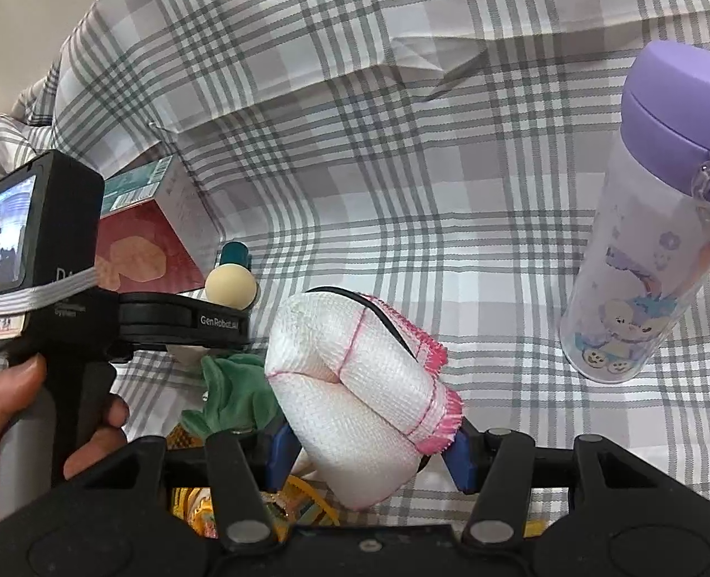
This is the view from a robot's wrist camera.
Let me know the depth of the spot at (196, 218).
around 31.8 centimeters
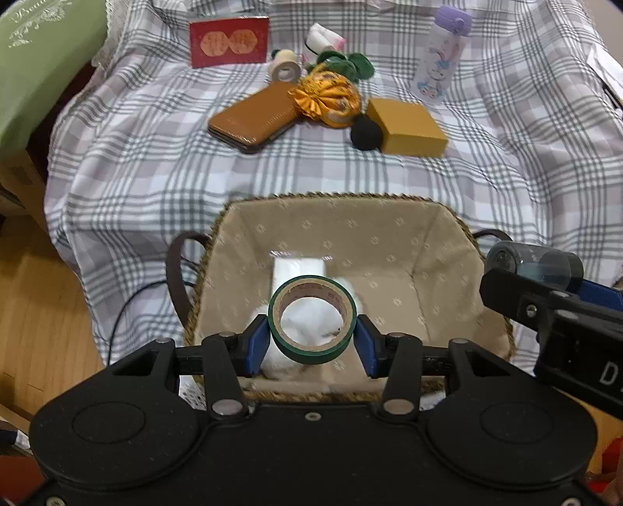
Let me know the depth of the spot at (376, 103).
around 33.0 centimeters
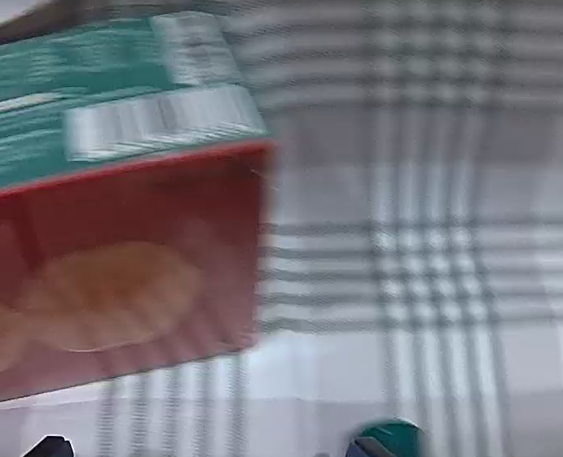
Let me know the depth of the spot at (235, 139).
around 13.1 centimeters
